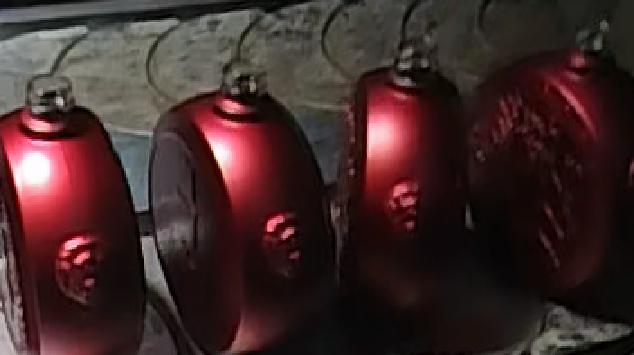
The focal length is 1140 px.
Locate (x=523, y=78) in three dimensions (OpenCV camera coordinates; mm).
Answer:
(116, -56, 653)

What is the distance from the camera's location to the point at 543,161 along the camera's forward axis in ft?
2.146

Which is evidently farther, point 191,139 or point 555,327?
point 555,327

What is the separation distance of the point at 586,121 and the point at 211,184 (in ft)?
0.686

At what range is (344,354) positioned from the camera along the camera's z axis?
60.8cm

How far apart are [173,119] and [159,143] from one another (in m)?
0.022

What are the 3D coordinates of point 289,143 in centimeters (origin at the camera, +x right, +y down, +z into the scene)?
(-1.4, -1.6, 54.7)

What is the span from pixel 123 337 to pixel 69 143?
0.325ft

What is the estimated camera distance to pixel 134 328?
0.550 m

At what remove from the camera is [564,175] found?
643mm

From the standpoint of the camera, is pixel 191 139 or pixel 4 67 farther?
pixel 4 67

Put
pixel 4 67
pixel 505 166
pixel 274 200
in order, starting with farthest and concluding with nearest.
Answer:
1. pixel 4 67
2. pixel 505 166
3. pixel 274 200

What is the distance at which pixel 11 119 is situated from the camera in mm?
551

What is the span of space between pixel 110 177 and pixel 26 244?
6.3 centimetres

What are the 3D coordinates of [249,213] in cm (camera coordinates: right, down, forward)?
(-3.4, 1.8, 57.6)

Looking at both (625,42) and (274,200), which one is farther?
(625,42)

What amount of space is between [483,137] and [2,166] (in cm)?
29.2

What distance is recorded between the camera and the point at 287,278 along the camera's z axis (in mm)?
557

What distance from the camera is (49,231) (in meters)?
0.575

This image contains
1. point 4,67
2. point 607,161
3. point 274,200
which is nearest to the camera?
point 274,200

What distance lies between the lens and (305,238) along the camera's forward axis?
546 millimetres

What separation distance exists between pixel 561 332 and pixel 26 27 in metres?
0.499

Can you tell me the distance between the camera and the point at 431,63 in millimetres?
613
